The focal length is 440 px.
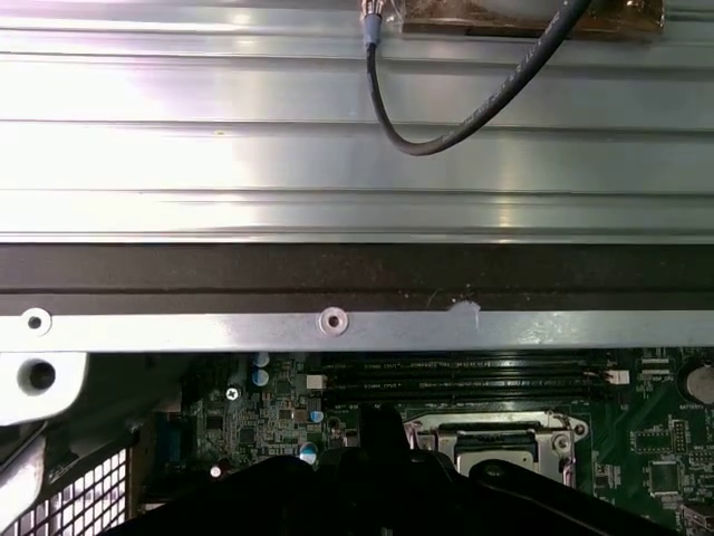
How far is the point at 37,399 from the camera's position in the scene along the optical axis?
0.07 m

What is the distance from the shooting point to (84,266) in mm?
76

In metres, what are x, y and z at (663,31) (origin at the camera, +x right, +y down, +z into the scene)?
(0.191, -0.152, 0.271)

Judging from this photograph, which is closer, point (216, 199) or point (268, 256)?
point (268, 256)

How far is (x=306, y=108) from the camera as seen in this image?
26.1cm

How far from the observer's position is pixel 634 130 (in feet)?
0.89

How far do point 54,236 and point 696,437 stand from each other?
0.37 m

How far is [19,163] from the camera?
9.30 inches

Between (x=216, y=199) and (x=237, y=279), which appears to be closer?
(x=237, y=279)

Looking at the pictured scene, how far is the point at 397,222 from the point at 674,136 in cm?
18.4

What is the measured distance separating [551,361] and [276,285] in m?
0.20

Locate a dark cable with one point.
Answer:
(455, 136)

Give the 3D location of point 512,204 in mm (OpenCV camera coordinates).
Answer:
(96, -43, 267)

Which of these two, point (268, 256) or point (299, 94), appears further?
point (299, 94)

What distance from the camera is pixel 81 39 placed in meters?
0.26

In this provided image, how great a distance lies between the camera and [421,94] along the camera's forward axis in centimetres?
26.7

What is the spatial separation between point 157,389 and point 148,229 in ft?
0.40

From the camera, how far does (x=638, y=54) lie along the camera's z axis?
10.88 inches
